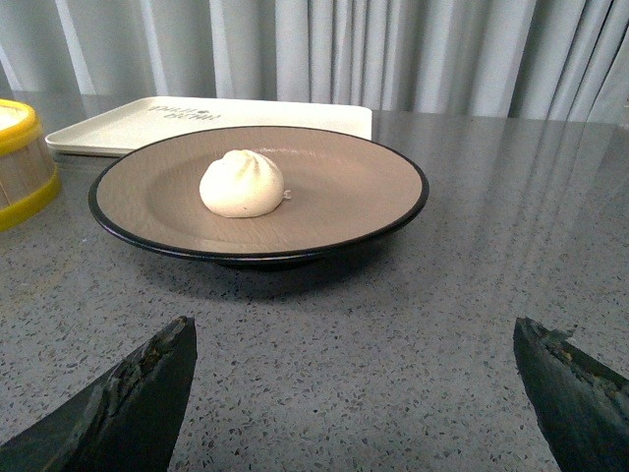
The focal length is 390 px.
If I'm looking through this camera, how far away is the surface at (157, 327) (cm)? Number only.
20.6
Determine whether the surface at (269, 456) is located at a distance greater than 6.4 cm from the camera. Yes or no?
Yes
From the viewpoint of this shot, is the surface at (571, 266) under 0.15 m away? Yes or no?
No
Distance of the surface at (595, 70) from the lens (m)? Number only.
0.592
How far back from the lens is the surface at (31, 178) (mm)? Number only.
309
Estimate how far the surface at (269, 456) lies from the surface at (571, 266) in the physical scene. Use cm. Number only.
23.6
